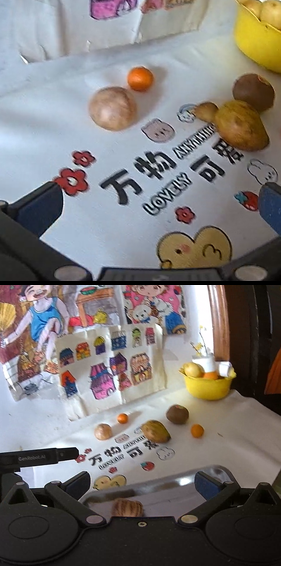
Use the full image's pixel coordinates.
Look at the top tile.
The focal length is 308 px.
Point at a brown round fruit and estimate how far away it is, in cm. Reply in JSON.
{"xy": [253, 91], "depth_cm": 41.8}
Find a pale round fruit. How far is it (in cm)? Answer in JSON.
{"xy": [112, 108], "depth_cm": 30.9}
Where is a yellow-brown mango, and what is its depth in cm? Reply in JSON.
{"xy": [242, 124], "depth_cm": 33.7}
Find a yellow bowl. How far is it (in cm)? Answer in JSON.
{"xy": [276, 47], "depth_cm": 51.9}
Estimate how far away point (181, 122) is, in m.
0.378
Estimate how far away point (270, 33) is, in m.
0.508
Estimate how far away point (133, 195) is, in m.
0.271
